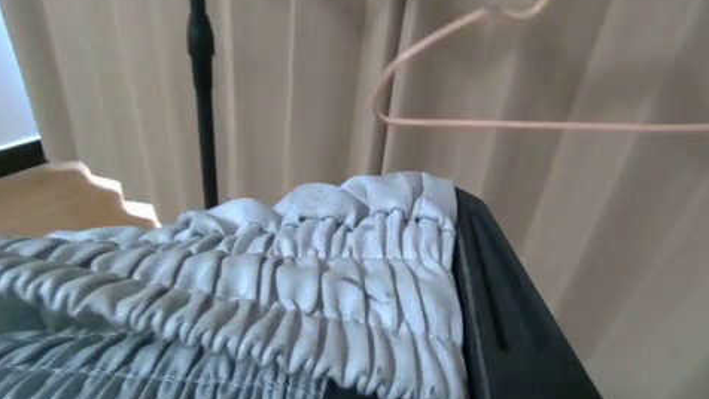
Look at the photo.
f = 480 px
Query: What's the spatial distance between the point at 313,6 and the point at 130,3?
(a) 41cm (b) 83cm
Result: a
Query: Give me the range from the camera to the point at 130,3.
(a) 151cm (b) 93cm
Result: b
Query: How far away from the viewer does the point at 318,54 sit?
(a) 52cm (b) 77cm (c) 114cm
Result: b
